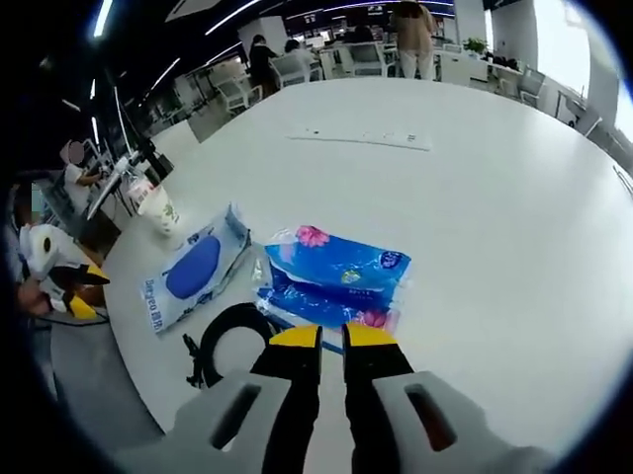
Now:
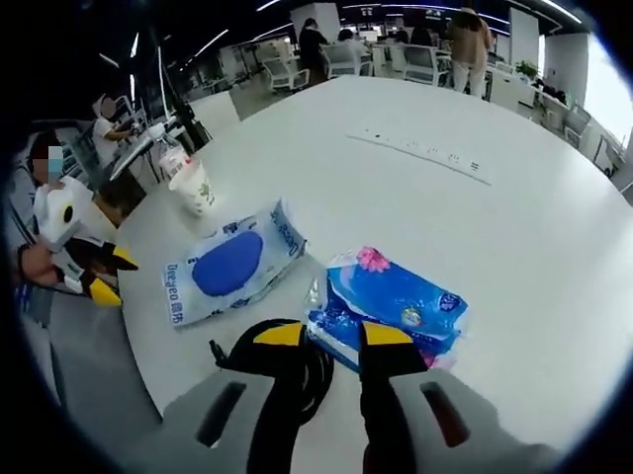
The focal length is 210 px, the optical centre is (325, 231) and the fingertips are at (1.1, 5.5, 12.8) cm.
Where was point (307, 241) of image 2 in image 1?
[251, 231]
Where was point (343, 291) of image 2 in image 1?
[283, 265]
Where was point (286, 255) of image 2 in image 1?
[237, 247]
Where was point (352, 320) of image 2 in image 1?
[297, 291]
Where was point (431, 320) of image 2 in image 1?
[371, 277]
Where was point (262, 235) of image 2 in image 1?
[219, 237]
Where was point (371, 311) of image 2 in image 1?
[310, 277]
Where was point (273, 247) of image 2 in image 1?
[227, 244]
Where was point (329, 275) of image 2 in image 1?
[268, 251]
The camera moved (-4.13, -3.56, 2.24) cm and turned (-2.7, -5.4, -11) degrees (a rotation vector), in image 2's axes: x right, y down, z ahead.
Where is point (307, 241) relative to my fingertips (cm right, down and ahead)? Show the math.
In image 1: (251, 231)
Lens distortion: too large to triangulate
Estimated depth ≈ 24.9 cm
Right of the camera = (x − centre x) × depth / focal length = (307 − 325) × 24.9 / 210 = -2.1 cm
Down from the camera = (y − centre y) × depth / focal length = (241 − 231) × 24.9 / 210 = 1.2 cm
Offset = (right, down, depth) − fingertips = (-2.1, 1.2, 24.9) − (1.1, 5.5, 12.8) = (-3.2, -4.3, 12.1) cm
Is that point where the fingertips would close? no
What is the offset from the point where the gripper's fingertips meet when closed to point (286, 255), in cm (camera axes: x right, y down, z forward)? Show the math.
In image 1: (237, 247)
Lens distortion: small
Without the rotation = (237, 247) rotated by (2.7, 5.4, 11) degrees = (259, 222)
Disparity in y = 222 − 255 = -33 px
Pixels from centre = 222 − 231 = -9 px
Depth = (focal length × move down − pixels from centre × move ahead) / disparity = (210 × (-3.56) − (-9) × 2.24) / (-33) = (-747.6 − (-20.16)) / (-33) = -727.44 / (-33) = 22.0 cm
Right of the camera = (x − centre x) × depth / focal length = (286 − 325) × 22.0 / 210 = -4.1 cm
Down from the camera = (y − centre y) × depth / focal length = (255 − 231) × 22.0 / 210 = 2.5 cm
Offset = (right, down, depth) − fingertips = (-4.1, 2.5, 22.0) − (1.1, 5.5, 12.8) = (-5.2, -3.0, 9.2) cm
Is that point where the fingertips would close? no
